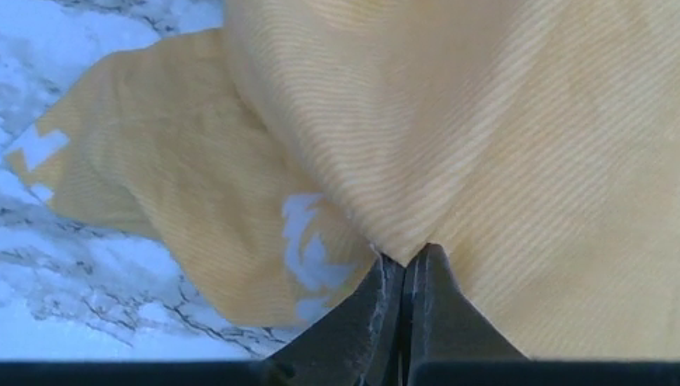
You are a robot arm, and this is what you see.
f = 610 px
From this vantage point, how far off is the surface at 471,205?
~15.2 centimetres

How far do you reckon the surface at 91,312 is from the surface at 167,261?
~4.2 centimetres

What's the straight distance from the surface at 86,115 over to the surface at 93,254?
~6.9 centimetres

need distance the surface at 526,233 to the surface at 471,205
~1.7 centimetres

The surface at 167,261 and the surface at 526,233: which of them is farther from the lens?
the surface at 167,261

How far does the surface at 86,115 lie from the point of view of this shot?
~29.8 centimetres

